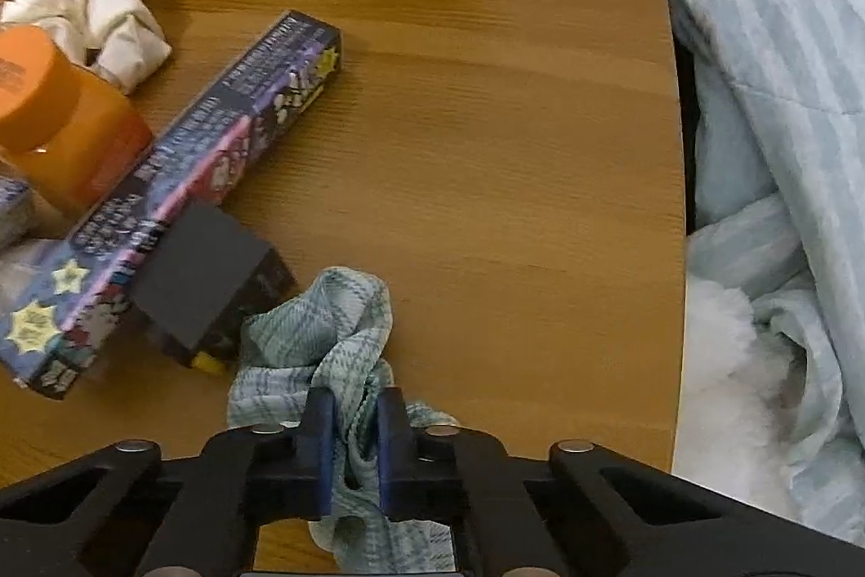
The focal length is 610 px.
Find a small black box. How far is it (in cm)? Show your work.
Position in the image: (202, 284)
Edge pixels: (161, 348), (253, 230)
Span in pixels = sqrt((253 - 161)^2 + (348 - 230)^2) = 150 px
Physical span: about 4.5 cm
Distance = focal length * physical span / span in pixels = 610 * 4.5 / 150 = 18.3 cm
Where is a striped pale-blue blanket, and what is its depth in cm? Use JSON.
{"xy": [847, 148], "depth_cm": 18.5}
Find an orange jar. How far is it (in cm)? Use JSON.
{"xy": [47, 116], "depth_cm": 15.9}
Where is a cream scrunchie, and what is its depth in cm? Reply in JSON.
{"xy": [89, 15], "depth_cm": 22.1}
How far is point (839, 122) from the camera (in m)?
0.19
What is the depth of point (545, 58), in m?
0.21
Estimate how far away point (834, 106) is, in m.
0.19
